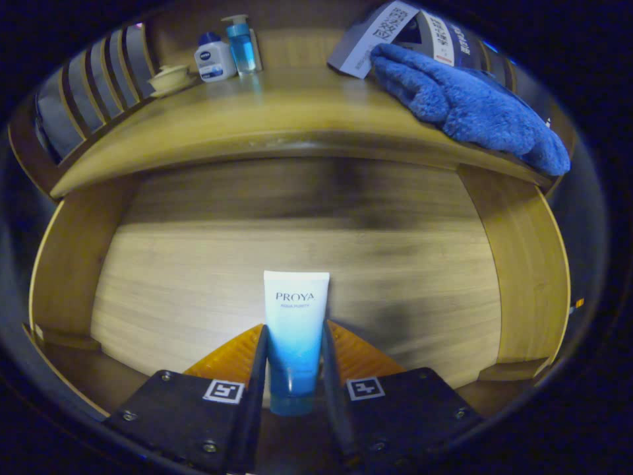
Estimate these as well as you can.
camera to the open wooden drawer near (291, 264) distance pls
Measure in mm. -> 188
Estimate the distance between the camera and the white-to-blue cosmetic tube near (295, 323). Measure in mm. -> 133
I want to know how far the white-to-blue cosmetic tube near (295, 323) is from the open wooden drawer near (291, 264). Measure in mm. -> 68
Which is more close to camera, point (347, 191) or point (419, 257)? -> point (419, 257)
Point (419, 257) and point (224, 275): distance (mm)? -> 185
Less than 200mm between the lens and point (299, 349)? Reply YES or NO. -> YES
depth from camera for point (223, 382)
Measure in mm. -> 60
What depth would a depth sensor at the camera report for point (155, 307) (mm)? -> 158
